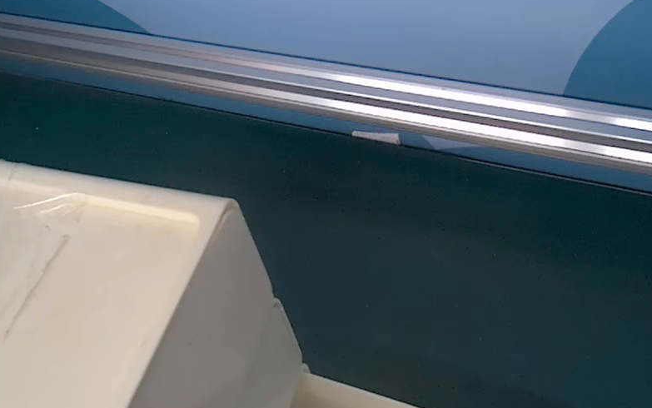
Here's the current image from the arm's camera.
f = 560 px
### At what distance from the camera does the surface at (593, 138) appear?
A) 42.7 cm B) 25.1 cm
A) 42.7 cm

### Given the surface at (395, 213) and the surface at (201, 372), return the one closer to the camera.
A) the surface at (395, 213) B) the surface at (201, 372)
B) the surface at (201, 372)

### Is it the surface at (405, 39) or the surface at (161, 352) that's closer to the camera?
A) the surface at (161, 352) B) the surface at (405, 39)
A) the surface at (161, 352)

### Tell me whether the surface at (590, 196) is closer to the camera than the surface at (144, 219).
A) No B) Yes
A) No

### Measure the surface at (593, 138) to the surface at (590, 196), straight line.
A) 11.0 cm B) 6.4 cm
B) 6.4 cm

### If you stretched a string from the surface at (144, 219) straight to the surface at (395, 213), how long would it be?
A) 57.5 cm B) 29.5 cm
B) 29.5 cm

